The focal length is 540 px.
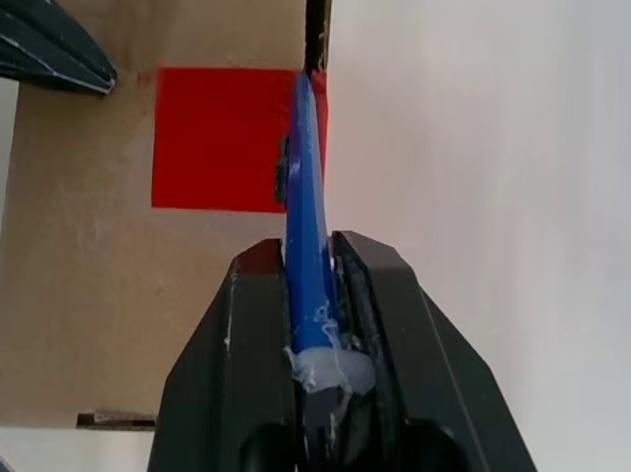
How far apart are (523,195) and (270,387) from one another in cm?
17.7

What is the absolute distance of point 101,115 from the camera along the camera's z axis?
0.143 meters

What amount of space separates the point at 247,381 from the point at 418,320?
23mm

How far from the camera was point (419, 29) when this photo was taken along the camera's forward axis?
0.218m

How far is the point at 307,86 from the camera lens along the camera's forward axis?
14.0 cm

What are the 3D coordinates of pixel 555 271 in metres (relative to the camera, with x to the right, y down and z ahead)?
(0.091, 0.013, 0.209)

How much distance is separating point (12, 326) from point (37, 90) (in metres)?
0.065

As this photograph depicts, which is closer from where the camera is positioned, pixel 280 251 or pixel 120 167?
pixel 280 251

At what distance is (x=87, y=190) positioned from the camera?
141mm

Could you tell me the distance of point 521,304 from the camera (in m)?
0.208

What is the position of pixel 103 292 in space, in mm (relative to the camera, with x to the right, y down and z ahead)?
(-55, 15, 137)

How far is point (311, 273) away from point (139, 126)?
3.58 inches

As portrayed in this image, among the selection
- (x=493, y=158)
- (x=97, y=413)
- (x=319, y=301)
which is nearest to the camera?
(x=319, y=301)

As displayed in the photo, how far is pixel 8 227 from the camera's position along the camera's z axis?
0.454 ft

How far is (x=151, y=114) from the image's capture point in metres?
0.144

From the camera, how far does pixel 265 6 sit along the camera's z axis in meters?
0.148

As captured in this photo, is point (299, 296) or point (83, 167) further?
point (83, 167)

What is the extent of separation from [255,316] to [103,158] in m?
0.095

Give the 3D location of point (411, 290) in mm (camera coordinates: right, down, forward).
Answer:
(13, 7, 72)

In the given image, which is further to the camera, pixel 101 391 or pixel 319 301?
pixel 101 391

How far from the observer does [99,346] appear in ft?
0.443

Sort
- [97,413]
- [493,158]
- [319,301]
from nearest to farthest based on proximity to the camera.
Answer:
[319,301]
[97,413]
[493,158]
